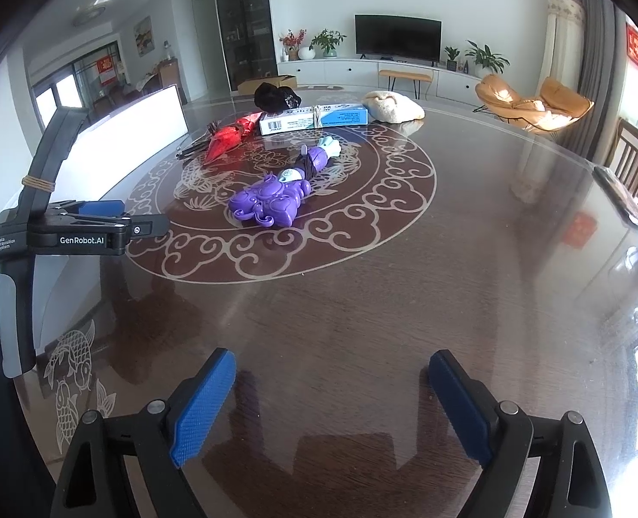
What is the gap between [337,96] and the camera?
0.450 meters

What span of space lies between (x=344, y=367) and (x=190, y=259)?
129 millimetres

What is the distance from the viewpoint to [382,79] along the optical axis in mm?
2175

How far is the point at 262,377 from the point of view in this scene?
11.5 cm

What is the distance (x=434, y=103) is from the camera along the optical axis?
41.9 centimetres

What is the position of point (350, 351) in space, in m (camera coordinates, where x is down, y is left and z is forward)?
(0.044, -0.015, 0.121)

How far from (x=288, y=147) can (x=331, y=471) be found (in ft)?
0.977

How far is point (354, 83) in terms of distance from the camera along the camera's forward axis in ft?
7.668

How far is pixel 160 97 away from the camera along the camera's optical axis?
31.6 cm

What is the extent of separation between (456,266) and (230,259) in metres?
0.146

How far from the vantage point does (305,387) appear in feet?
0.362

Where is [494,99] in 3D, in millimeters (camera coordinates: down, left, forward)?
(-1090, -1128, 1220)

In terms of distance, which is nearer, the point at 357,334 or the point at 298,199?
the point at 357,334

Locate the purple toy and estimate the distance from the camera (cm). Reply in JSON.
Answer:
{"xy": [279, 190], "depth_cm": 18.2}

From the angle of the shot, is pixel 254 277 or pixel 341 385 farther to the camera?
pixel 254 277

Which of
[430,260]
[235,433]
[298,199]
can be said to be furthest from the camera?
[298,199]

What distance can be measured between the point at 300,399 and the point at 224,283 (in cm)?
8.5

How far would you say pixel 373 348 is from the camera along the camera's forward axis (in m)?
0.120
